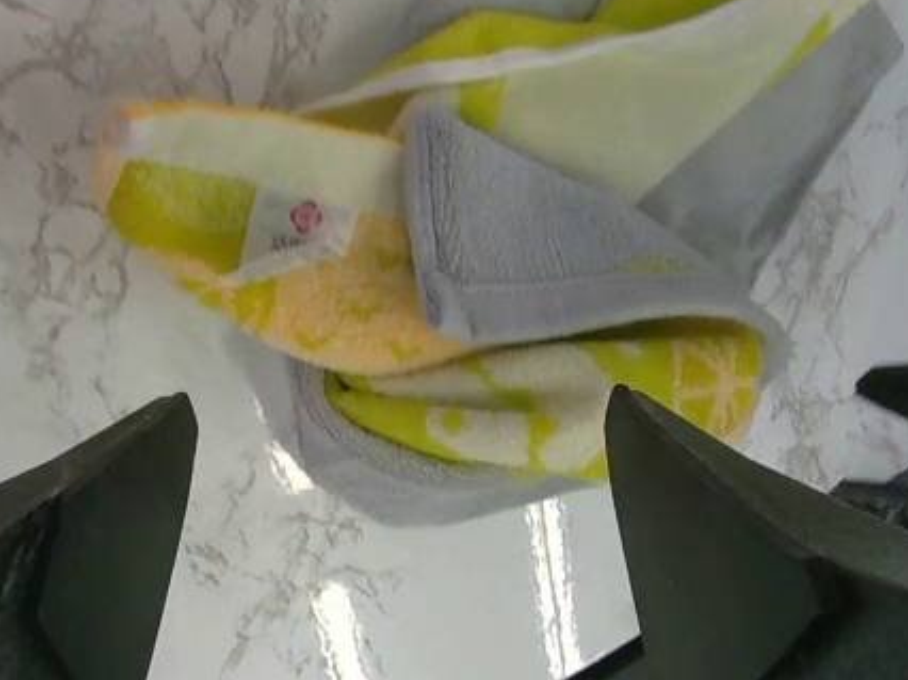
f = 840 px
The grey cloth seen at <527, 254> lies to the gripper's right.
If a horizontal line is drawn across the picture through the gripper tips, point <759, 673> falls below it.
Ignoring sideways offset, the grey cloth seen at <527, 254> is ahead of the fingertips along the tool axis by 3 inches.
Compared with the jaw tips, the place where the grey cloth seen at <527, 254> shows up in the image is higher.
